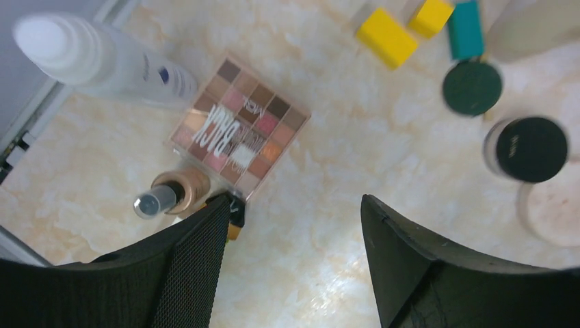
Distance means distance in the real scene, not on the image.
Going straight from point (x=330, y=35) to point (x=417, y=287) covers 0.257 m.
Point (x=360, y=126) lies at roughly 0.292 m from the camera.
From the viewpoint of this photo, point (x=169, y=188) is 0.226 m away.
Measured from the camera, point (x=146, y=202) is 0.202 m away.
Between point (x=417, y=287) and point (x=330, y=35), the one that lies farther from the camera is point (x=330, y=35).
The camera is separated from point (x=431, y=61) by 0.286 m.
